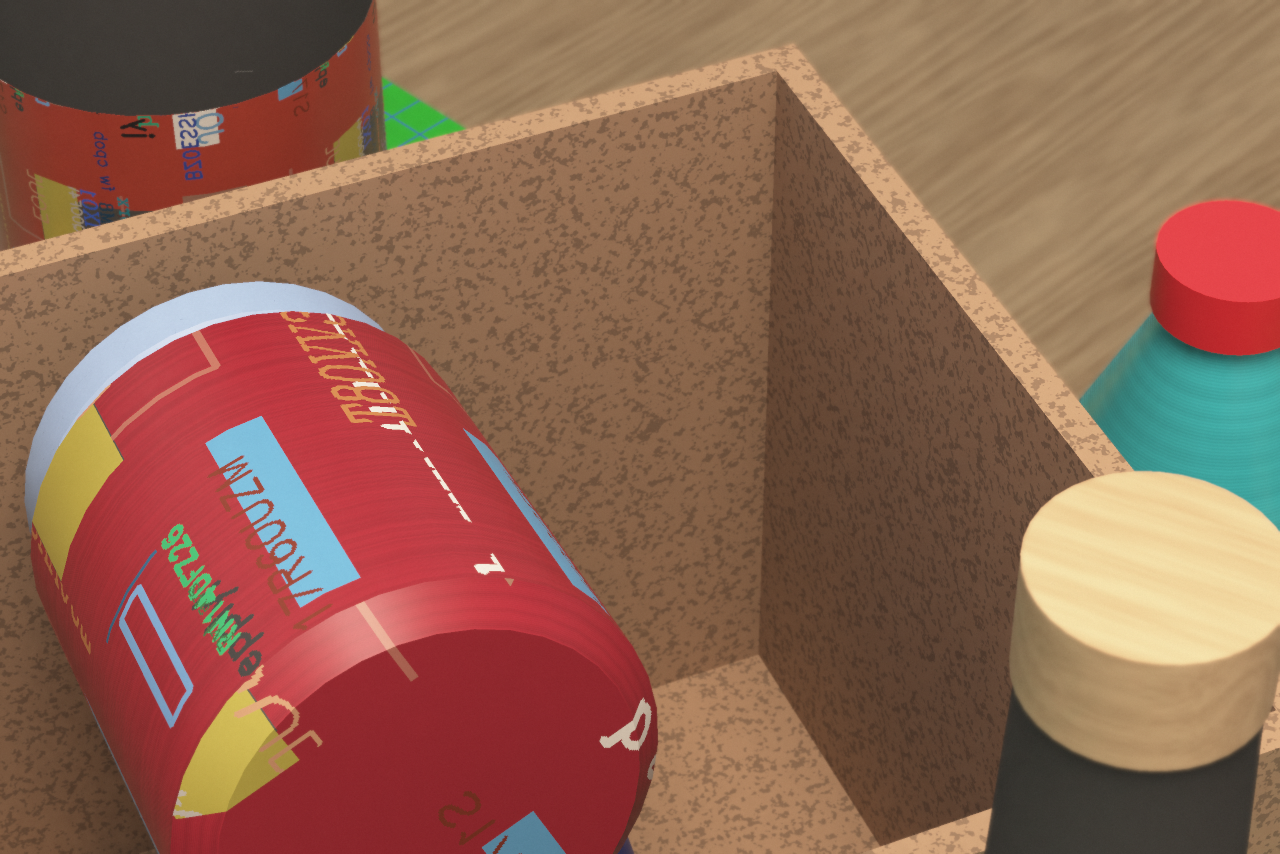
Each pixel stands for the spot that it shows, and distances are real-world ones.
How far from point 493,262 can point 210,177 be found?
67 millimetres

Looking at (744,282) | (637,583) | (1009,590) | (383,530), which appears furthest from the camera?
(637,583)

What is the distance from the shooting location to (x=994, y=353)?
58.5 centimetres

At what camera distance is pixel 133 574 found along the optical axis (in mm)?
550

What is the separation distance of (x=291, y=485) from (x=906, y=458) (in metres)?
0.15

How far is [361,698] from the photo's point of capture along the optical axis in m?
0.52

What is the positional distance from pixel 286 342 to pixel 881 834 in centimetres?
20.4

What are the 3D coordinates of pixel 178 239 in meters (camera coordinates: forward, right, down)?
(0.612, -0.086, -0.035)

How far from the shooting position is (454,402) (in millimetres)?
593

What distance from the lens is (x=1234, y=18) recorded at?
2.04 metres

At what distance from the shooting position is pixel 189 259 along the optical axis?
616 mm

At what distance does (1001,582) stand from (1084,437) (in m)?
0.05

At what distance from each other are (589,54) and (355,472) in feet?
4.87

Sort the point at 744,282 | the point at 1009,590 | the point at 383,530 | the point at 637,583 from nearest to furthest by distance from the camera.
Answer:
1. the point at 383,530
2. the point at 1009,590
3. the point at 744,282
4. the point at 637,583

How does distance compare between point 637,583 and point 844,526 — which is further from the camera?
point 637,583

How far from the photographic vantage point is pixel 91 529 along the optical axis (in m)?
0.57

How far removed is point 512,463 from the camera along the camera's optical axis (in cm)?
68.6

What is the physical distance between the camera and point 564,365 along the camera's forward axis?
0.67 metres

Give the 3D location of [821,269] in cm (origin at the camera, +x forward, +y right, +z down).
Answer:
(65.3, 3.6, -3.1)

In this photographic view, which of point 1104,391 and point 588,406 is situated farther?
point 588,406

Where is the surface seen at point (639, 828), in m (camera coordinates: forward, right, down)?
(0.720, 0.000, 0.088)

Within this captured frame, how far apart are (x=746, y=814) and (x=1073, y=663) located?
0.38 metres

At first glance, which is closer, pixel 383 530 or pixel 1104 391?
pixel 383 530
